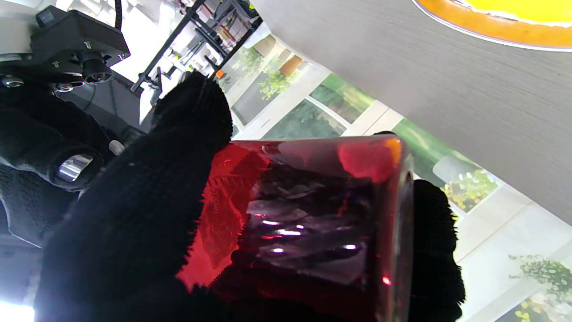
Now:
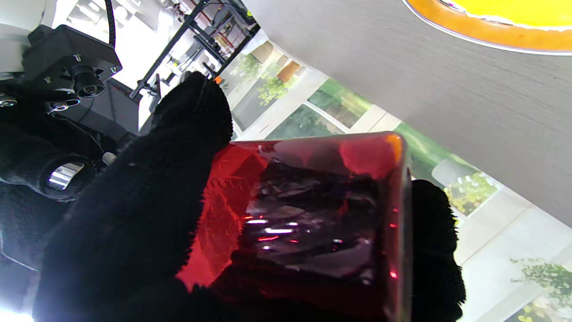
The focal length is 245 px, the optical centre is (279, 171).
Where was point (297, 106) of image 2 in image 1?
[299, 101]
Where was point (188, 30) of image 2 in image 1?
[190, 23]
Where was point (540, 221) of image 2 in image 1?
[540, 218]
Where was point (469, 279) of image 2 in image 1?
[468, 275]
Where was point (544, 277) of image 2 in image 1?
[542, 273]
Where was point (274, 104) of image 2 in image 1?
[276, 98]
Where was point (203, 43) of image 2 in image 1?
[205, 36]
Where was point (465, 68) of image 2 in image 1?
[469, 63]
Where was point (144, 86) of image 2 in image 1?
[145, 79]
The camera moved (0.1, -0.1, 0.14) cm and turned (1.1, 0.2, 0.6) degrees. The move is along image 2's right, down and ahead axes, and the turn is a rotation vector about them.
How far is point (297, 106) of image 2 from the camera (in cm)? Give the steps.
In image 1: (299, 101)
Lens distortion: small
Without the rotation = (299, 101) rotated by (-1.1, -0.2, -0.6) degrees = (297, 106)
Disparity in x = 297 - 297 = 0 px, too small to triangulate
Estimated depth ≈ 73.4 cm
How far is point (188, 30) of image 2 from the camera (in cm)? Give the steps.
In image 1: (190, 23)
Lens distortion: small
Without the rotation = (190, 23) rotated by (-1.1, -0.2, -0.6) degrees = (189, 30)
Disparity in x = 189 - 188 = 1 px, too small to triangulate
Estimated depth ≈ 181.8 cm
